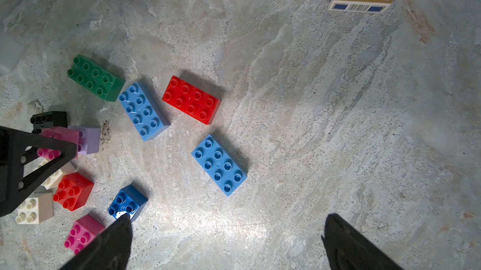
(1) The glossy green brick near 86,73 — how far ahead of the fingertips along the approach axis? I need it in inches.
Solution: Looks like 7.1 in.
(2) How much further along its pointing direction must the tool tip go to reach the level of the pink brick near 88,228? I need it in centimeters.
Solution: Around 9.2 cm to go.
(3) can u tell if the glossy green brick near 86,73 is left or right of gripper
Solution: For the glossy green brick near 86,73, it's left.
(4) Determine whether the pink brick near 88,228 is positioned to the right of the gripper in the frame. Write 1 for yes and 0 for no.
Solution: 0
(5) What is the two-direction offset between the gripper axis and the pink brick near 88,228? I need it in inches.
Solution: You'd move 6.7 in to the left and 5.4 in down.
